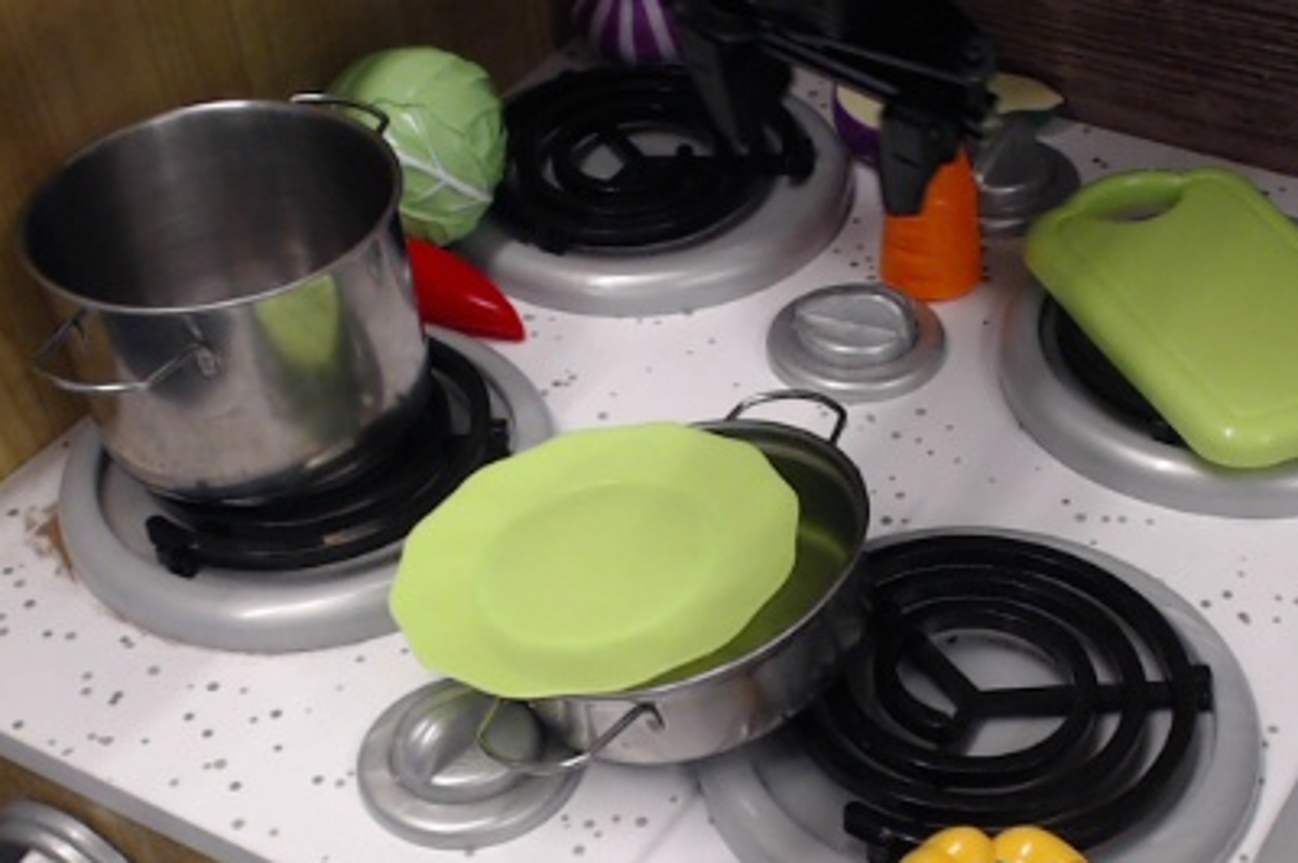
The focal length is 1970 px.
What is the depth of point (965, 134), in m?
0.51
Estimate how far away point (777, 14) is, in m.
0.50
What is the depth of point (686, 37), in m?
0.53
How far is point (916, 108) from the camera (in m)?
0.51
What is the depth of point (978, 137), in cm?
51.3
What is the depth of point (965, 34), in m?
0.50
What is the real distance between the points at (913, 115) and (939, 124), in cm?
0.8
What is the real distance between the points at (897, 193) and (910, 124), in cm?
3.3
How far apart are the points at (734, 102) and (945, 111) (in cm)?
7.4
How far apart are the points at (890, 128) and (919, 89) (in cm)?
1.3
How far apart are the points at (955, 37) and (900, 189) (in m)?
0.05
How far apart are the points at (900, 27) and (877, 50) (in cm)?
0.9
